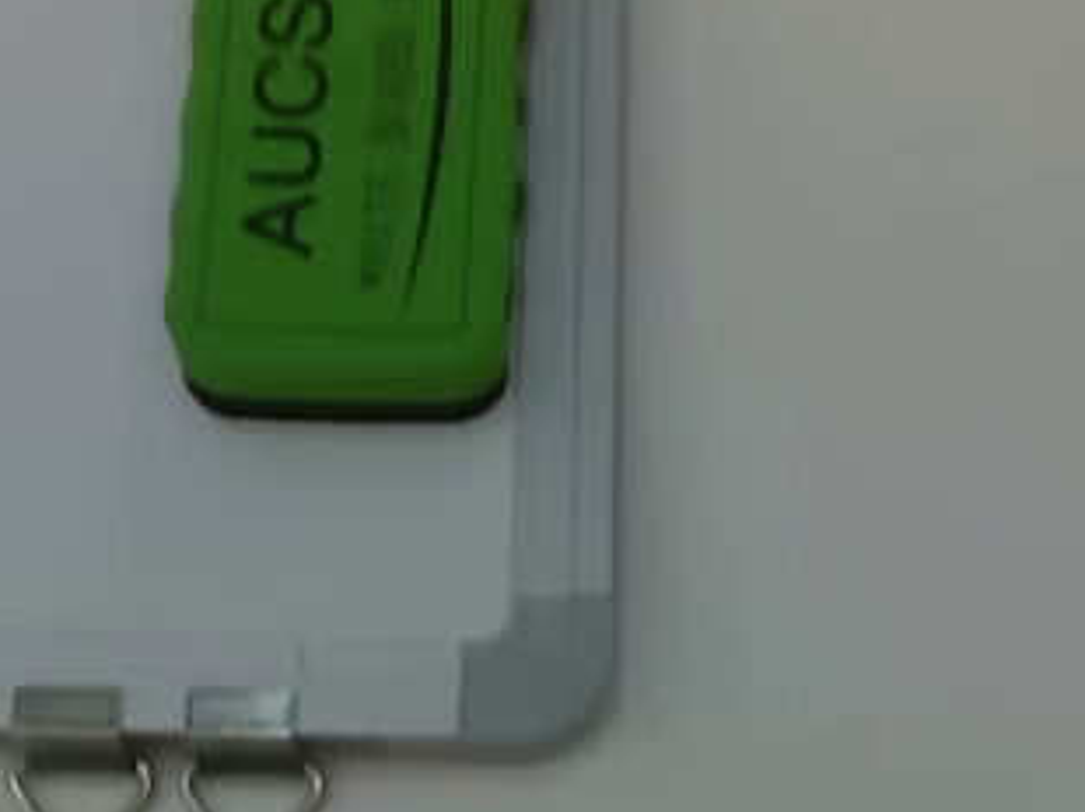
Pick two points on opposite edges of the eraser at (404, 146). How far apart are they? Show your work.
Actual size ≈ 5.9 cm
Edges: (184, 135), (523, 153)
Size in pixels = √((523 − 184)² + (153 − 135)²) = 339 px
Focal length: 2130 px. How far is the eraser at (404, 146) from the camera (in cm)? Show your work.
Depth = focal length × actual size / size in pixels = 2130 × 5.9 / 339 = 37.1 cm
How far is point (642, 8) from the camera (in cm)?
40.5
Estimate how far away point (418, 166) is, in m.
0.37
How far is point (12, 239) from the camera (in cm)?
39.3
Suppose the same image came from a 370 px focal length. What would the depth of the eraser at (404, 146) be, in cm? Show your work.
Depth = focal length × actual size / size in pixels = 370 × 5.9 / 339 = 6.4 cm
